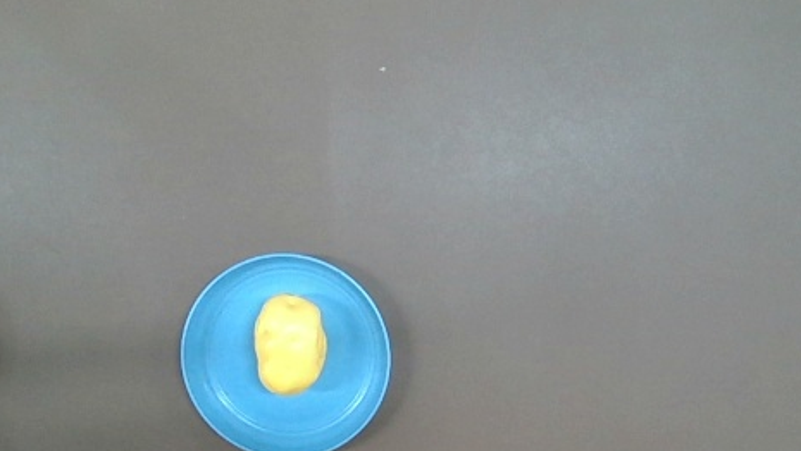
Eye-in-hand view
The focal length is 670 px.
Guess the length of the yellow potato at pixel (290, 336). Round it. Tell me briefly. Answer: About 9 centimetres.
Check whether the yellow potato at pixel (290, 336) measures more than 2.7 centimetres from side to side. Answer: yes
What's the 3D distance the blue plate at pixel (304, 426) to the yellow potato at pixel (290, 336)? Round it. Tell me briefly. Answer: About 11 centimetres apart.
